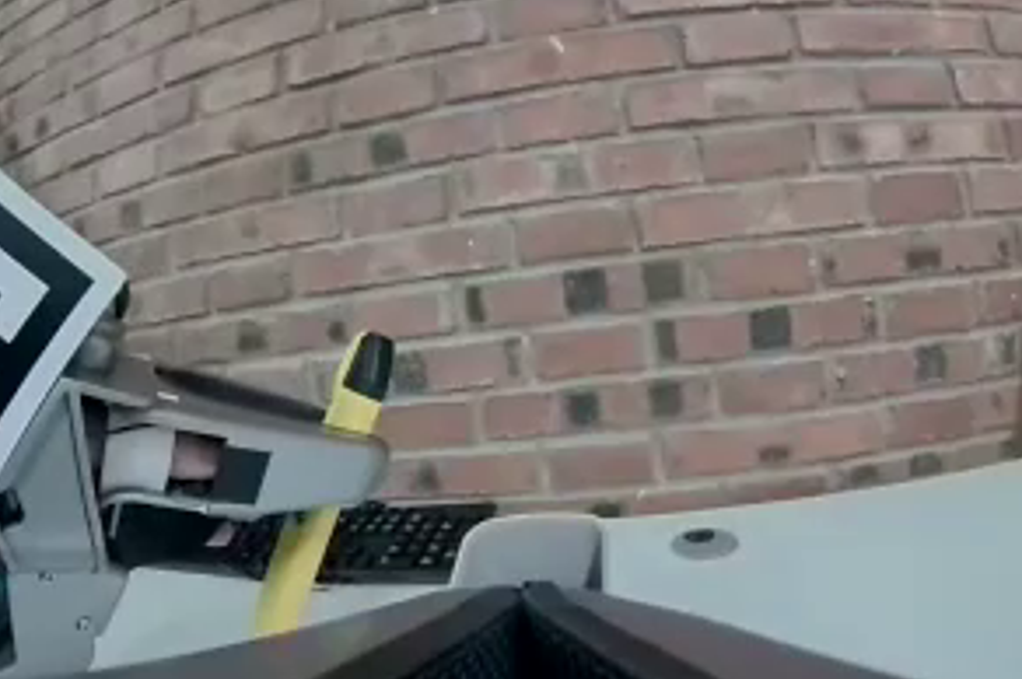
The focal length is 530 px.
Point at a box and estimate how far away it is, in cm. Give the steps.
Position in the image: (526, 551)
Edges: (460, 549), (603, 549)
Size in the image = 603 - 460 = 143 px
Actual size ≈ 9.2 cm
Depth = focal length * actual size / size in the image = 530 * 9.2 / 143 = 34.1 cm
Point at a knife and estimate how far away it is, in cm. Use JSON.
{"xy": [302, 565], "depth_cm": 20.3}
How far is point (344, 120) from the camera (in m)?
0.522
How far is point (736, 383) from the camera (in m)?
0.495
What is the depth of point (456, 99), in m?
0.506
